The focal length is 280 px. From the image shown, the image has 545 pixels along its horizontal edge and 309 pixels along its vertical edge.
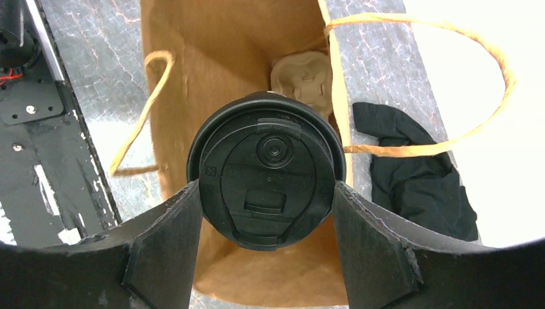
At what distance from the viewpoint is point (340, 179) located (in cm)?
14.4

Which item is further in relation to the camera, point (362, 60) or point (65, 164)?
point (362, 60)

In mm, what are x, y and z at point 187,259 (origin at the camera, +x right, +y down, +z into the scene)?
(-34, 43, 114)

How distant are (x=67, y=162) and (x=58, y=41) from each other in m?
0.176

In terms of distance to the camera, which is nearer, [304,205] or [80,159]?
[304,205]

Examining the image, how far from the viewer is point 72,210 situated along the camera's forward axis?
1.257 feet

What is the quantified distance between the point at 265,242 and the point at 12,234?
0.392 meters

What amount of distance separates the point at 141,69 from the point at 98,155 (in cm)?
14.6

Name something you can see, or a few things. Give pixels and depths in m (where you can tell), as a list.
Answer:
- cardboard carrier [302,77]
- takeout coffee cup [267,154]: 0.136 m

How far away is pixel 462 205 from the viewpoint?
58.7 centimetres

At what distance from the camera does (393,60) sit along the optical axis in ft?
2.041

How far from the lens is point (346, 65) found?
573 mm

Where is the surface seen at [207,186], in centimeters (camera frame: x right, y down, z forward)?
(-3.2, 1.6, 14.0)

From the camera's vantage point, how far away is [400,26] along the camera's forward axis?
2.099ft

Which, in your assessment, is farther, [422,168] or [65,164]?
[422,168]

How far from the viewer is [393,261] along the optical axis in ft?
0.239

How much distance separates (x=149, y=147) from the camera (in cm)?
42.8

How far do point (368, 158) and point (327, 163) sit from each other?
46.7 cm
